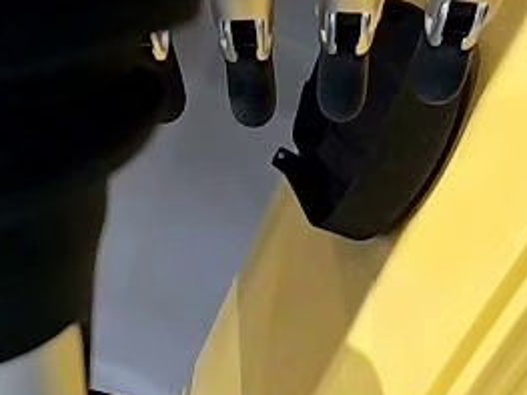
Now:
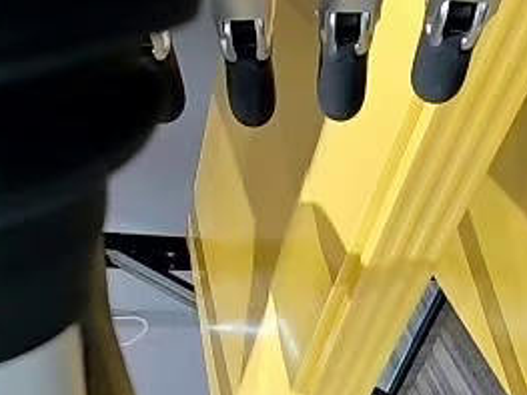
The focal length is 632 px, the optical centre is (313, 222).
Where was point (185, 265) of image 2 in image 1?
out of view
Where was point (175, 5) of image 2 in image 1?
on the gripper
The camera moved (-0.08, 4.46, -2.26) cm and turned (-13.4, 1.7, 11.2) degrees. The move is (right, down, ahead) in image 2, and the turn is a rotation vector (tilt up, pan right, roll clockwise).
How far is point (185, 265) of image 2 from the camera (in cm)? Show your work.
In image 1: out of view, so can't triangulate
Estimated depth ≈ 80.4 cm
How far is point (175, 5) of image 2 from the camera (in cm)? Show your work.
In image 1: it moves with the camera, so can't triangulate
Estimated depth ≈ 6.1 cm
